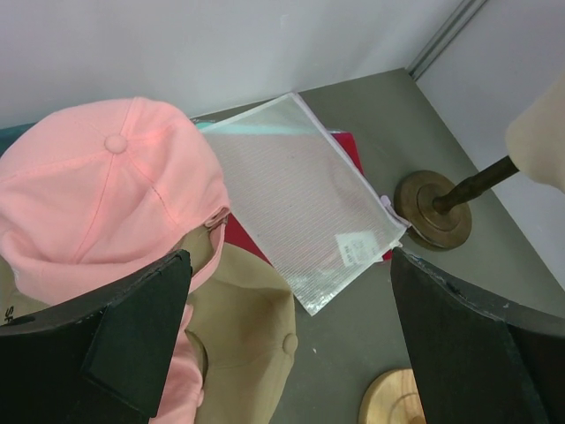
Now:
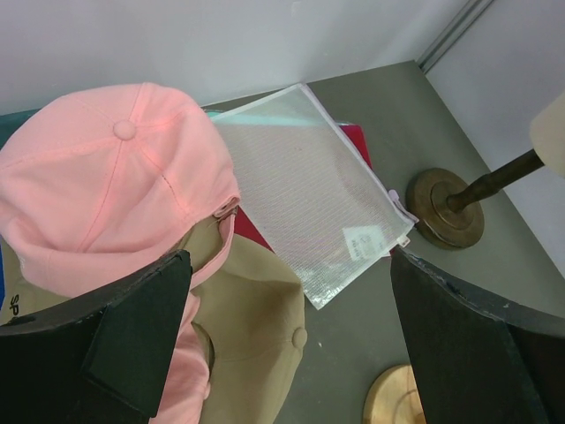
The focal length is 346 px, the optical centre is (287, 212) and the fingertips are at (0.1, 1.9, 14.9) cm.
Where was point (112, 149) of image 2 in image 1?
[104, 163]
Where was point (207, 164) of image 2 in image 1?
[197, 175]
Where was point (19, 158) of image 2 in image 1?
[14, 173]
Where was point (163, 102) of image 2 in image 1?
[154, 115]
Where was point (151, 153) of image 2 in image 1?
[142, 165]
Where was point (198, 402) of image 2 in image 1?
[191, 409]
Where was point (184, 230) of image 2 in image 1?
[174, 240]
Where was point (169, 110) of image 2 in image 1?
[159, 124]
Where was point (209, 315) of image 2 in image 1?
[202, 323]
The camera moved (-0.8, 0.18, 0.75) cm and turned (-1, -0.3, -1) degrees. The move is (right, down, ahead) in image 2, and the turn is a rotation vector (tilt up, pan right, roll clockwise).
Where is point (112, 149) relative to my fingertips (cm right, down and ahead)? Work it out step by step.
Match in image 1: (104, 163)
Lens distortion: small
Corrected for the turn = (104, 163) rotated by (1, 0.3, 1) degrees = (107, 154)
Parallax in x = 107 - 112 = -5 px, too small to triangulate
Depth ≈ 25.2 cm
Right of the camera = (x - centre x) * depth / focal length = (112 - 287) * 25.2 / 346 = -12.7 cm
Down from the camera = (y - centre y) * depth / focal length = (149 - 212) * 25.2 / 346 = -4.6 cm
From the fingertips = (right, down, depth) - fingertips = (-12.7, -4.6, 25.2) - (0.1, 1.9, 14.9) = (-12.8, -6.5, 10.3) cm
Would the fingertips close on that exact spot? no
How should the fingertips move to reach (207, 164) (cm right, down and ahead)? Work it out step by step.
Match in image 1: (197, 175)
Lens distortion: small
Corrected for the turn = (197, 175) rotated by (1, 0.3, 1) degrees = (199, 167)
Parallax in x = 199 - 207 = -8 px, too small to triangulate
Depth ≈ 27.4 cm
Right of the camera = (x - centre x) * depth / focal length = (207 - 287) * 27.4 / 346 = -6.3 cm
Down from the camera = (y - centre y) * depth / focal length = (164 - 212) * 27.4 / 346 = -3.8 cm
From the fingertips = (right, down, depth) - fingertips = (-6.3, -3.8, 27.4) - (0.1, 1.9, 14.9) = (-6.4, -5.7, 12.5) cm
Would the fingertips close on that exact spot? no
